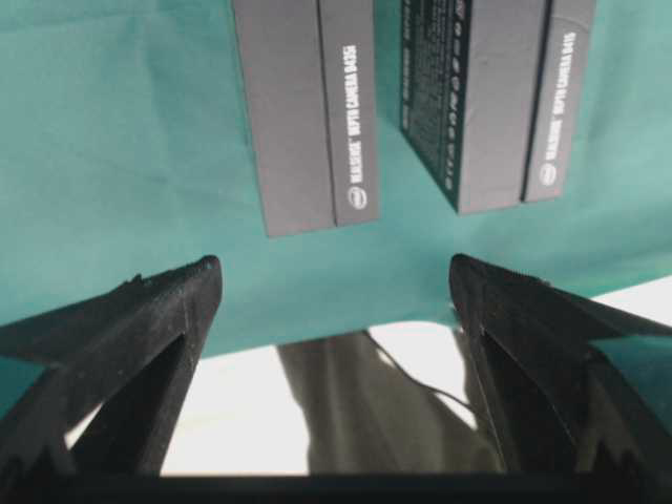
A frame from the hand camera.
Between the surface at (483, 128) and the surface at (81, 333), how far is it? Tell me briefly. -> 22.2cm
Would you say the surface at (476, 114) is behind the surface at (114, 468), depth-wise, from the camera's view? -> Yes.
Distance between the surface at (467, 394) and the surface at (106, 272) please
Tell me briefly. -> About 26.1cm, straight-line.
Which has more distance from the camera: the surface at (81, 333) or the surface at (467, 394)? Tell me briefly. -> The surface at (467, 394), by depth.
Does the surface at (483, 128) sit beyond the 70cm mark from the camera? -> No.
